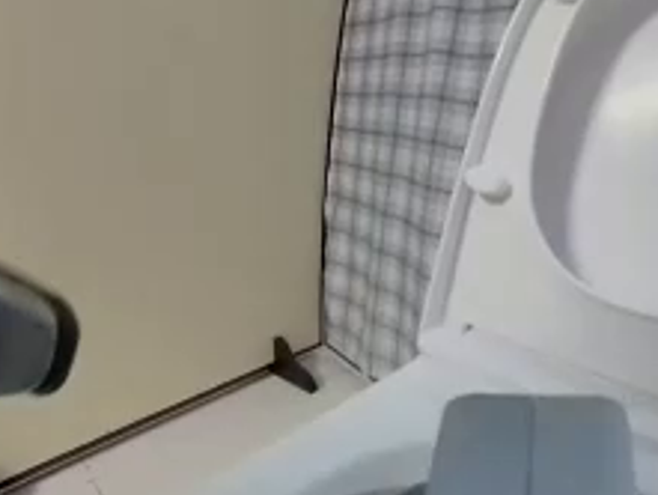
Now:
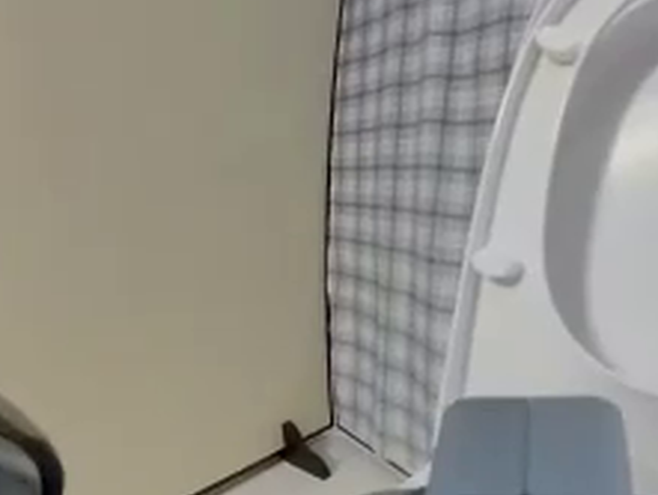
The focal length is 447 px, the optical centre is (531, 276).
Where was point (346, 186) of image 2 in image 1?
[351, 111]
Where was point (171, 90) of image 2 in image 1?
[184, 5]
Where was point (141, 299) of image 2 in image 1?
[144, 208]
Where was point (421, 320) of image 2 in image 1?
[413, 245]
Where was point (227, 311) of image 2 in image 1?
[226, 225]
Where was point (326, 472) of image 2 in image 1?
[313, 387]
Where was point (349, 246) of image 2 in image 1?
[349, 169]
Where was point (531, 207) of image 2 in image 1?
[525, 131]
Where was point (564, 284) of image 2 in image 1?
[548, 206]
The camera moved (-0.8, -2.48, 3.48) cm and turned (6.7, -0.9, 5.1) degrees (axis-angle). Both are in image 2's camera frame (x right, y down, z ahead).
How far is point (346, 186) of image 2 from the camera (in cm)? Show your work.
Match in image 1: (351, 111)
Lens distortion: too large to triangulate
Depth: about 96.5 cm
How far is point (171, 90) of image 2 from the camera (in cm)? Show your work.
Match in image 1: (184, 5)
Lens distortion: too large to triangulate
Depth: about 65.3 cm
